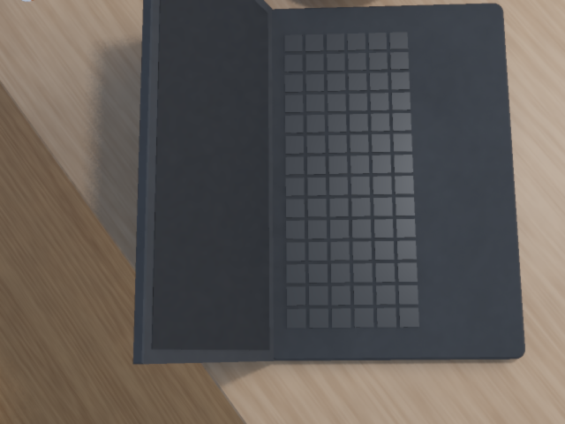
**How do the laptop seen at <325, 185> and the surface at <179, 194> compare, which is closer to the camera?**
It looks like the surface at <179, 194> is nearer.

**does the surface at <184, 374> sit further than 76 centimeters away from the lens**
Yes.

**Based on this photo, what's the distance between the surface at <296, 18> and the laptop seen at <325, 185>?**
Best guess: 15.8 centimeters.

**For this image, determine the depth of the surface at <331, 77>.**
I'd say 68.5 centimeters.

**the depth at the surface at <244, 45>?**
Close to 63.8 centimeters.

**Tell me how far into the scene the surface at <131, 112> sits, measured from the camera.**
It's about 70.1 centimeters away.

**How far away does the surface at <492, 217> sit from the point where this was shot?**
About 65.6 centimeters.

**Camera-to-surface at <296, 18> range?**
69.8 centimeters.

